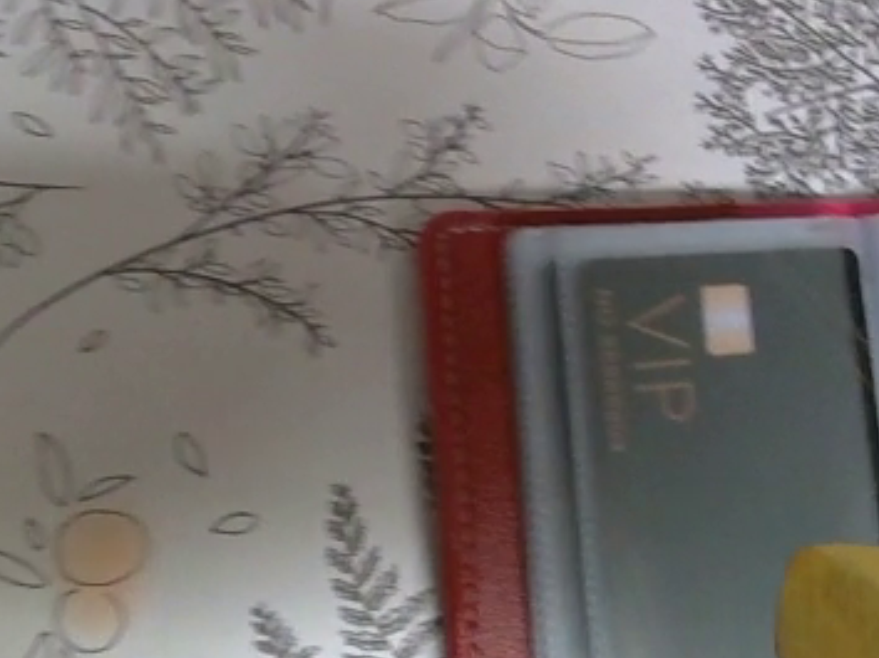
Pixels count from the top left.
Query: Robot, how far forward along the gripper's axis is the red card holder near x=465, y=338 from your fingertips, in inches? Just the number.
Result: 2.5
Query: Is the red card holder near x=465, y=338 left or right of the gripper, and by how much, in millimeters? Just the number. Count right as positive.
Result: 16
